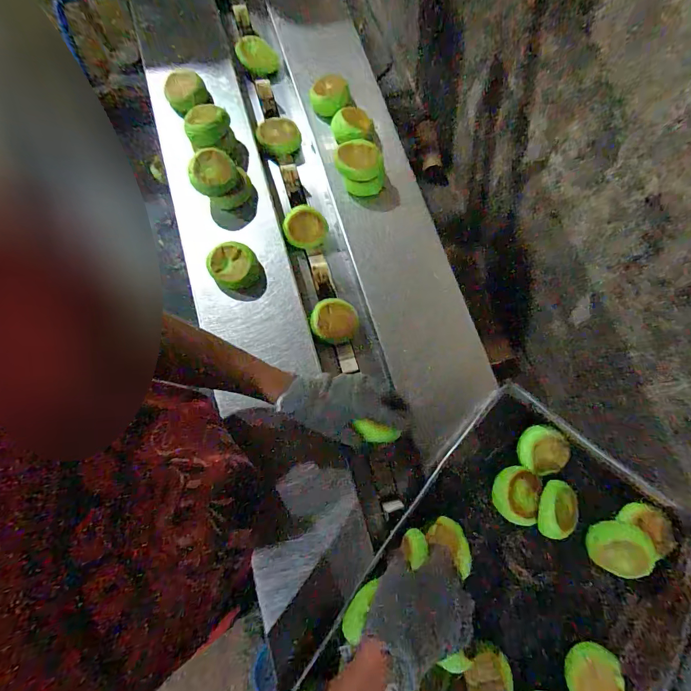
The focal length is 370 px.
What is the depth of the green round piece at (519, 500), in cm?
56.1
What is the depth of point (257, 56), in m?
0.780
